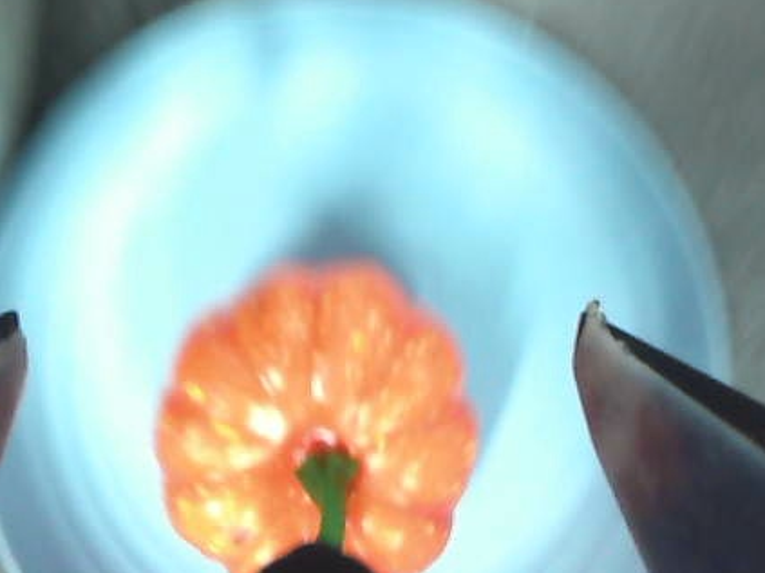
Query: How far away is the pumpkin from the hand's fingertips? Give it in cm. Return JSON.
Result: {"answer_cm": 5.8}
